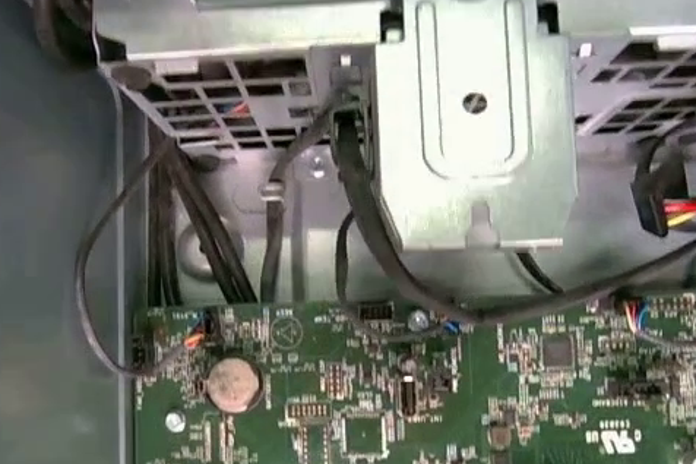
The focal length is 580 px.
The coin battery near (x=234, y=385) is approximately 2 cm in width.
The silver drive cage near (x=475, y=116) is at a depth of 14 cm.
